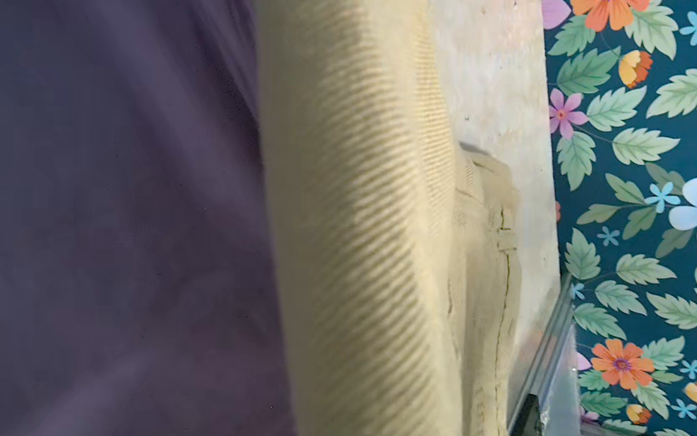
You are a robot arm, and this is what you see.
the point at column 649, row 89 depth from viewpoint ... 44.1 cm
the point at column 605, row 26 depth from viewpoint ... 44.4 cm
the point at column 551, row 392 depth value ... 52.7 cm
